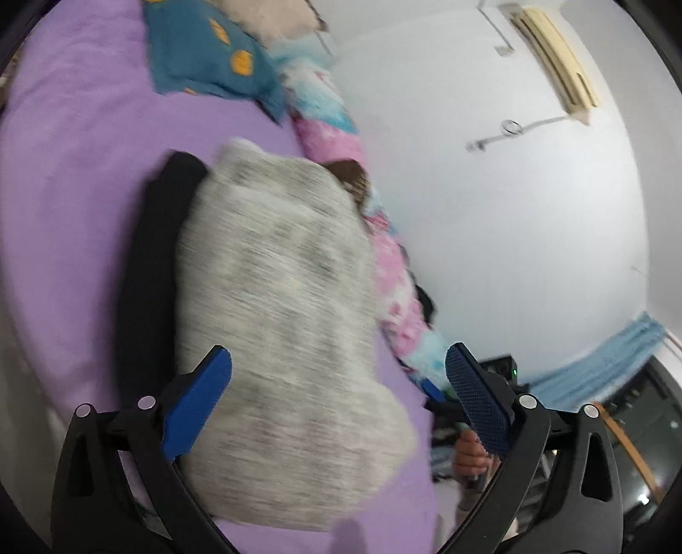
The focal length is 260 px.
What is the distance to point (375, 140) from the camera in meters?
1.435

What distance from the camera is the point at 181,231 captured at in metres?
0.271

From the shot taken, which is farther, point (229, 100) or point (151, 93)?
point (229, 100)

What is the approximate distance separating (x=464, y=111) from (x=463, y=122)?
0.272ft

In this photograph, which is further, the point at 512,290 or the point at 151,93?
the point at 512,290

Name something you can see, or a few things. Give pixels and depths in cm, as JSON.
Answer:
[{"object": "folded heather-grey garment", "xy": [277, 324], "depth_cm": 21.6}]

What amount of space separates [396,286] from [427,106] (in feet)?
3.694

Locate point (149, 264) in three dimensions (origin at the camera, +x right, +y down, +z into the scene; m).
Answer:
(-0.207, -0.016, 0.240)

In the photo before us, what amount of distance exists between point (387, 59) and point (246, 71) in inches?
45.02

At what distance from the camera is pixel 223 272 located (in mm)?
220

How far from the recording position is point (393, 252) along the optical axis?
4.284 feet

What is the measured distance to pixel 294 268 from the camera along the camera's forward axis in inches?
9.72

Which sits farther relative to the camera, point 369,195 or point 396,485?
point 369,195

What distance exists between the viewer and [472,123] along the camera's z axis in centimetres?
126.0

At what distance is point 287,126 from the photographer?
1027 mm

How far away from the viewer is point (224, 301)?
0.210m

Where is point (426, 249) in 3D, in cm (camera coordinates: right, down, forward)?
(54.6, -18.3, 154.9)

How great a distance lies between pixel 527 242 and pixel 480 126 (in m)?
0.787
